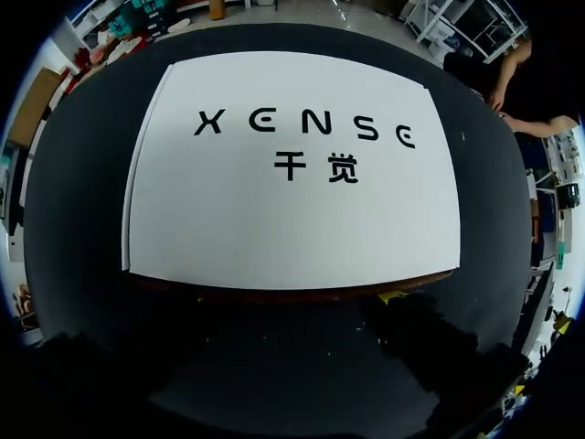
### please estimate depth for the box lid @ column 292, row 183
~7.6 cm.

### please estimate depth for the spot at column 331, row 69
~8.9 cm.

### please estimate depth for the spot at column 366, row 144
~8.3 cm.

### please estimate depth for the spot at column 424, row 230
~8.1 cm.

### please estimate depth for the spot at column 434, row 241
~8.2 cm.

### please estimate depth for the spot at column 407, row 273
~7.7 cm.

